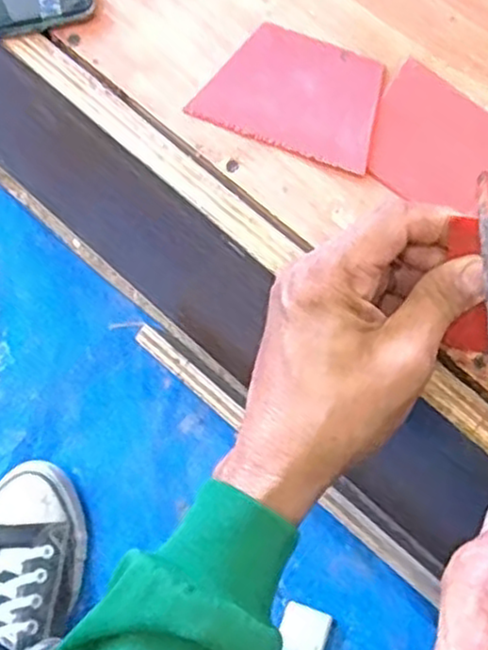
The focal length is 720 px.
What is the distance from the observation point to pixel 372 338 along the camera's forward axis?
316 millimetres

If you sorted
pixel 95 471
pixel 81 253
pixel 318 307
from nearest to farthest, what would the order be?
pixel 318 307, pixel 95 471, pixel 81 253

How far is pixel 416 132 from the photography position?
413mm

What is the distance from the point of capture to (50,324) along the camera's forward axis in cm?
72.5

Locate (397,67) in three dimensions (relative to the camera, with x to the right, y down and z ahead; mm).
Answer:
(92, -156, 430)

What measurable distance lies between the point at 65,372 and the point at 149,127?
34.8 centimetres

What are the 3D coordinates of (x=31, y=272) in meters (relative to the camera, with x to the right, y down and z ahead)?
(-0.212, -0.053, 0.747)

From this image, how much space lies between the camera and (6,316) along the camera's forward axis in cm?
73.4

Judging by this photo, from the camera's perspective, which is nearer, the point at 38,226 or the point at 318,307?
the point at 318,307

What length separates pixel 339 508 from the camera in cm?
61.2

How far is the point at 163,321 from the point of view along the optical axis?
29.45 inches

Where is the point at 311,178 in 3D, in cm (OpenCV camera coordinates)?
(3.8, -8.3, 40.8)

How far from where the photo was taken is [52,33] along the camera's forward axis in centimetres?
44.5

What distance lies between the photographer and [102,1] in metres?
0.452

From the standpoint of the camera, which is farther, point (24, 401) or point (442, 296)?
point (24, 401)

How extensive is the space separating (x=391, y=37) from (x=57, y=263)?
0.438 meters

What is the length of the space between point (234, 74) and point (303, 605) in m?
0.448

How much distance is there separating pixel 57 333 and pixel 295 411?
456 millimetres

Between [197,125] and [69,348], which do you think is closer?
[197,125]

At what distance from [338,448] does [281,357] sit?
1.86 inches

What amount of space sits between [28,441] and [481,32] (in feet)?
1.710

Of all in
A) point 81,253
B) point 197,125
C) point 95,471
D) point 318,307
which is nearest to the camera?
point 318,307

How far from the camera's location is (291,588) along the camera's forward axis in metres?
0.654
